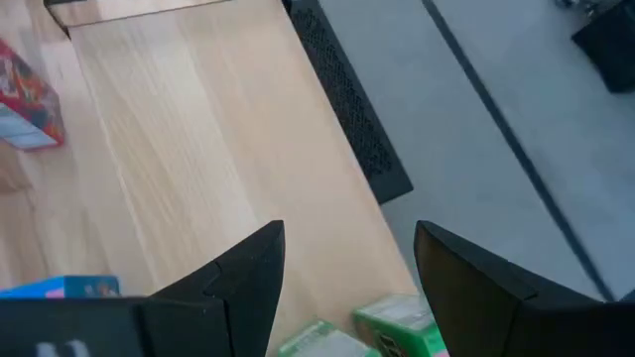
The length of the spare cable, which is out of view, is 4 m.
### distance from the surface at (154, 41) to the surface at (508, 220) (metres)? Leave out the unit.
1.628

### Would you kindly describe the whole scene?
A pale wood-grain surface runs diagonally through the view, with colourful packaged-looking items along its left side and green and white items near the bottom. Two dark gripper fingers reach in from the bottom edge. To the right is a grey floor crossed by a dark line, with a dark object near the upper right corner.

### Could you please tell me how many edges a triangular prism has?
Nine edges

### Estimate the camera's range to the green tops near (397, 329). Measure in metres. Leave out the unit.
0.187

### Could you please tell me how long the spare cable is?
The spare cable is 4 m long.

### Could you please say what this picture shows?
It is a close view from above of a light wooden surface with a few colourful items on it, with a two-fingered black gripper at the bottom edge and a grey floor beyond.

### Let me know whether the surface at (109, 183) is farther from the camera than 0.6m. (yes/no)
No

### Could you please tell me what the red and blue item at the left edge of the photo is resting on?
It is resting on the light wooden surface.

